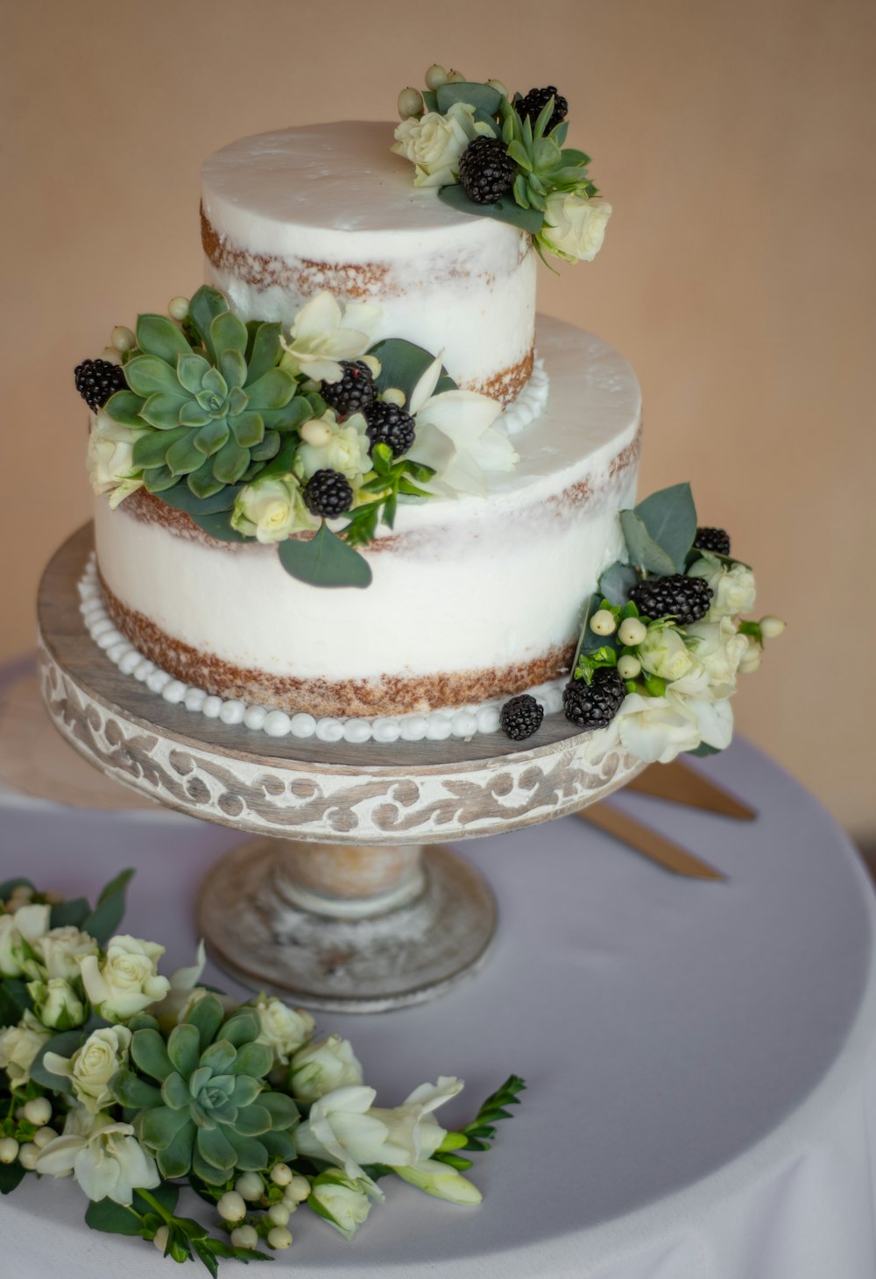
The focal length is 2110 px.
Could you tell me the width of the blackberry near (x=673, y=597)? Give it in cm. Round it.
~2 cm.
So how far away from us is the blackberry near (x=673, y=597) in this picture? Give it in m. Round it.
~0.94 m.
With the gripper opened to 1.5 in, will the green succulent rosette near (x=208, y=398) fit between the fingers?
No.
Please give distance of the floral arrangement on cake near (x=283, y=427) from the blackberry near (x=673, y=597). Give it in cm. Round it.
~20 cm.
